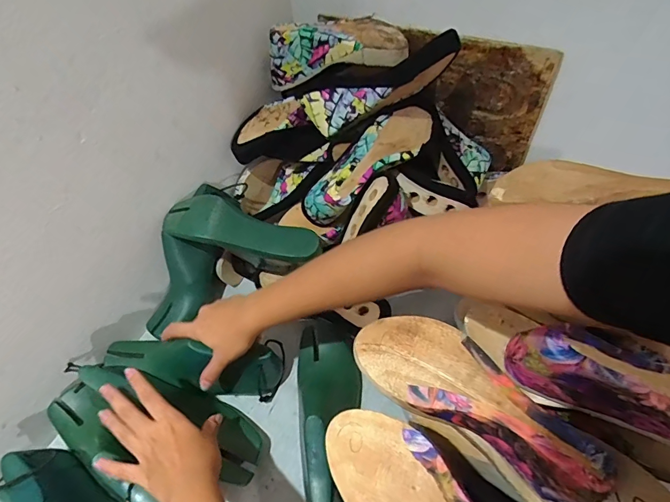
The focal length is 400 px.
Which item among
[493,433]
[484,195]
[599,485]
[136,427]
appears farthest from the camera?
[484,195]

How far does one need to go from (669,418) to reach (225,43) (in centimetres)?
65.9

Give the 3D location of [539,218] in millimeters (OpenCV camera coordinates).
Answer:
(128, -21, 252)

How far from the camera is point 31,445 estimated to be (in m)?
0.51

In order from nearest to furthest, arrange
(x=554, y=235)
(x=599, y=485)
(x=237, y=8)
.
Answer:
1. (x=554, y=235)
2. (x=599, y=485)
3. (x=237, y=8)

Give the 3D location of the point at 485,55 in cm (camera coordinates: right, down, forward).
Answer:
(21.7, -28.1, 58.2)

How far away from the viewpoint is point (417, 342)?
0.35m

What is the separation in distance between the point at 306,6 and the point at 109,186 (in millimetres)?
449

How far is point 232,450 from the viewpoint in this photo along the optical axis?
0.48 m

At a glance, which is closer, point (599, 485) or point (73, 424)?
point (599, 485)

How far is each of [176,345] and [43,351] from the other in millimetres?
157

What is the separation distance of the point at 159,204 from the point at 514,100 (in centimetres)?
54.7

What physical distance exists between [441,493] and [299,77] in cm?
59.3

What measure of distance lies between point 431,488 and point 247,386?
0.31 metres

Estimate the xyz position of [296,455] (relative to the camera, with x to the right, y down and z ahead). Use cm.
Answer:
(-4.7, 25.0, 49.4)

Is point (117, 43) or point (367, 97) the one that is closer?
point (117, 43)

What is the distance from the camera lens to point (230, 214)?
1.841 ft

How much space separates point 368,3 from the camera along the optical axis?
62.0 centimetres

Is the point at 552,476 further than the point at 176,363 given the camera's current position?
No

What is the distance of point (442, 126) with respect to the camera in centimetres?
64.7

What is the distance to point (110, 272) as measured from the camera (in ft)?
1.80

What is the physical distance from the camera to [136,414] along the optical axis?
416 mm

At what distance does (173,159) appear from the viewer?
0.57 metres
